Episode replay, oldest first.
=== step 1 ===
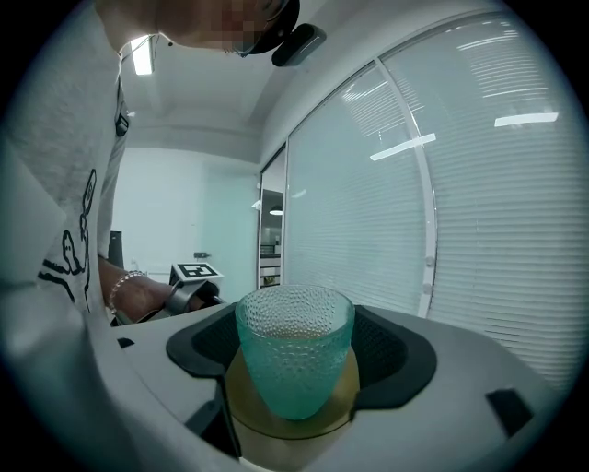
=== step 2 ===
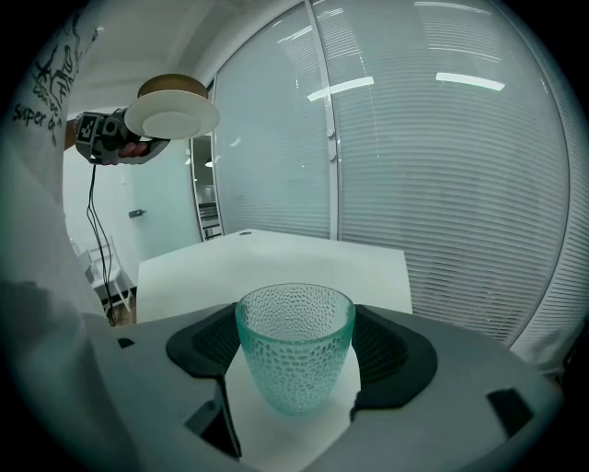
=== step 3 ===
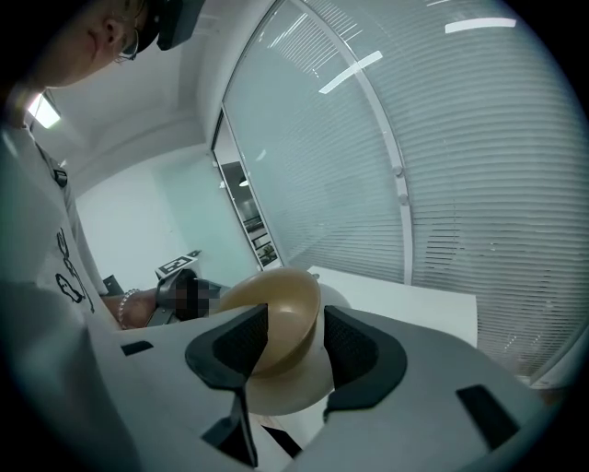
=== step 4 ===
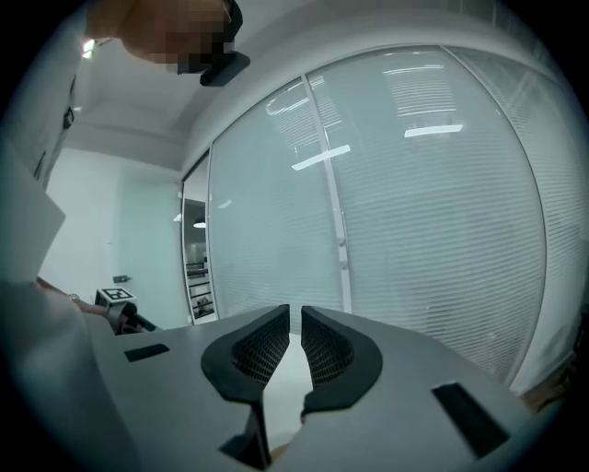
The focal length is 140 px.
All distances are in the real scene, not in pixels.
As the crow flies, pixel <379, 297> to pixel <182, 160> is 288 cm.
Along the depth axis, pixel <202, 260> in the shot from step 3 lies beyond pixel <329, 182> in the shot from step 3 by 113 cm.
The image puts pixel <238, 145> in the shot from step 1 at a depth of 203 cm.
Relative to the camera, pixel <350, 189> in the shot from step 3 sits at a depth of 58 cm.
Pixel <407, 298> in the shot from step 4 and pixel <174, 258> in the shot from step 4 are 238 cm apart.
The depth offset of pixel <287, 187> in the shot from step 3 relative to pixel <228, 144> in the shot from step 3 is -74 cm.
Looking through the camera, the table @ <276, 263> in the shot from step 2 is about 39 cm away.
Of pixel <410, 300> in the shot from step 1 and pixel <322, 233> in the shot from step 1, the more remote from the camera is pixel <322, 233> in the shot from step 1.
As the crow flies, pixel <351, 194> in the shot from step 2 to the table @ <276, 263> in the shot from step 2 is 39 cm.
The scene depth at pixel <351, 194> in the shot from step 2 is 53 cm.
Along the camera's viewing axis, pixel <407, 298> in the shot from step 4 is 44 cm out.
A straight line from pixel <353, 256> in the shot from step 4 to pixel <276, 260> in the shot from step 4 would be 41 cm long.
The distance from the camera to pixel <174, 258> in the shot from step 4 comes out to 156 cm.
